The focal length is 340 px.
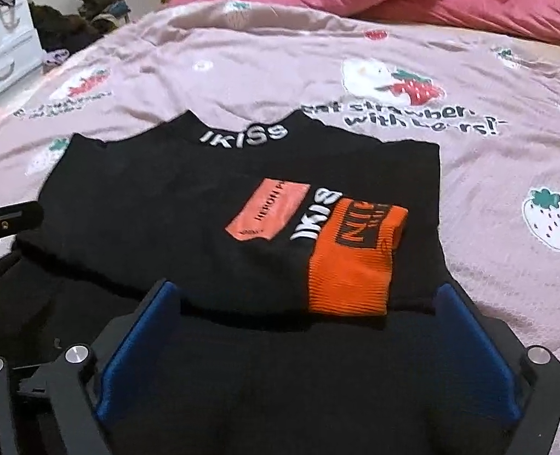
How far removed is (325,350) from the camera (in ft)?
0.592

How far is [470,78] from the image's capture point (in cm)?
41.6

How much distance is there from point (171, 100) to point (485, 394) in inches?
18.01

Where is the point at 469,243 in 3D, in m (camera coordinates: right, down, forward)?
(0.141, 0.015, 0.224)

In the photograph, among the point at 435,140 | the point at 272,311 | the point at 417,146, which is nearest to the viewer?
the point at 272,311

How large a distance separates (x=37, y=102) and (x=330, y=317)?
2.272 ft

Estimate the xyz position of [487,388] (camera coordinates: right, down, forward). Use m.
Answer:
(0.054, 0.045, 0.070)

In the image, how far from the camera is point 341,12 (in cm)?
66.6

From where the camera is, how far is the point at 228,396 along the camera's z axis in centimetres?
16.1

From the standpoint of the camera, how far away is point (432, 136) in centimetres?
31.8

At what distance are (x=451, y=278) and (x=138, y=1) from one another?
3228 millimetres

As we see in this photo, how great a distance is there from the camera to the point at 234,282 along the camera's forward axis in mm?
208

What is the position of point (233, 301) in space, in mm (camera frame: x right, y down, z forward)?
(-29, 46, 201)

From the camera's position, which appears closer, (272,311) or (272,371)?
(272,371)

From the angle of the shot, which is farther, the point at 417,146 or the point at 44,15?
the point at 44,15

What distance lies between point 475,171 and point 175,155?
0.296m

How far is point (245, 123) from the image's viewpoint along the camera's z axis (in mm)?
371

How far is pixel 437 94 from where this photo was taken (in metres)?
0.385

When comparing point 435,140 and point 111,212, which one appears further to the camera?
point 435,140

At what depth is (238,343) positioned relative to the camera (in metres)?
0.189

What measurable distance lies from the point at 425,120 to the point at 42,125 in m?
0.571

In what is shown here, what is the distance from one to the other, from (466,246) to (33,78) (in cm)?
186.5

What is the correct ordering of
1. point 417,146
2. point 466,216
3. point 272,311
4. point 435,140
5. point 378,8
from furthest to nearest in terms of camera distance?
point 378,8 > point 435,140 > point 417,146 > point 466,216 > point 272,311
